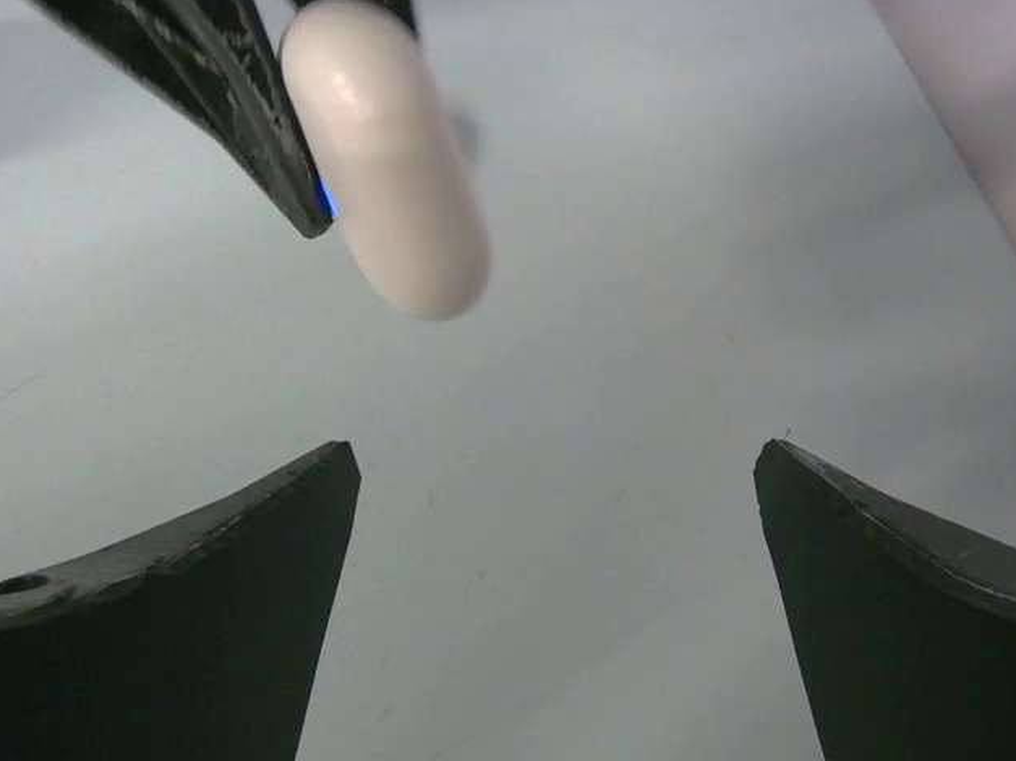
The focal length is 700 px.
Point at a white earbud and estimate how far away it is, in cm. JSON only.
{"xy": [358, 80], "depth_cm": 12.9}
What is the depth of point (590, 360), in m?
0.43
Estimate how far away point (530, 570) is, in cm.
38.4
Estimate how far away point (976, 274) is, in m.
0.50
